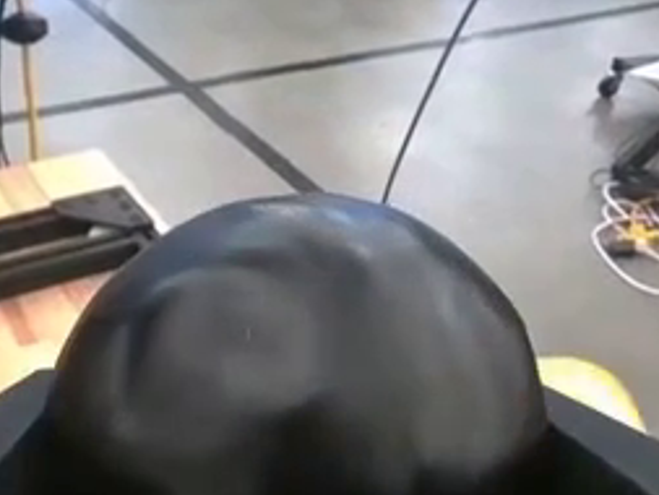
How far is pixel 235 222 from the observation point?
8.8 cm

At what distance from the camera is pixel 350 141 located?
277.6cm

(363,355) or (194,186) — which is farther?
(194,186)

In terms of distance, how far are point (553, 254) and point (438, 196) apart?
1.240 feet

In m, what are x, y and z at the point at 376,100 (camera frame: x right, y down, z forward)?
(0.155, -0.522, 3.069)

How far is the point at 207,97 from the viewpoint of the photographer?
297.0 cm

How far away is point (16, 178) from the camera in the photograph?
70.5 centimetres

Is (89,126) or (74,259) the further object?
(89,126)

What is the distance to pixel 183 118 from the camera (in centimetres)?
281.6

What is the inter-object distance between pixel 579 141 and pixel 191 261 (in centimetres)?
295.7

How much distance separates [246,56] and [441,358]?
3354 millimetres

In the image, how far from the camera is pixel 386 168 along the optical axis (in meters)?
2.659

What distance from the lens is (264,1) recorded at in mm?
3896

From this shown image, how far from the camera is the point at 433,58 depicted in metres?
3.456

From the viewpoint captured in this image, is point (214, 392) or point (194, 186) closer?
point (214, 392)

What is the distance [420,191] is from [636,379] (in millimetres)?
869

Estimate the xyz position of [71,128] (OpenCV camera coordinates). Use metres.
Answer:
(-0.840, -0.386, 2.675)

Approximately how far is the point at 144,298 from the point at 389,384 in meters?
0.025

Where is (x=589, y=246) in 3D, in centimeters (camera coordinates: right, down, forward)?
(68.6, -0.2, 238.0)

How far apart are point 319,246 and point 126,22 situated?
3689mm

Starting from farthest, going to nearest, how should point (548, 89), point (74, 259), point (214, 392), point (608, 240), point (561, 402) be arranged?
point (548, 89), point (608, 240), point (74, 259), point (561, 402), point (214, 392)

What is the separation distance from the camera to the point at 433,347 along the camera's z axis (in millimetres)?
81

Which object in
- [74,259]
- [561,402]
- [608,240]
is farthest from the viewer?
[608,240]
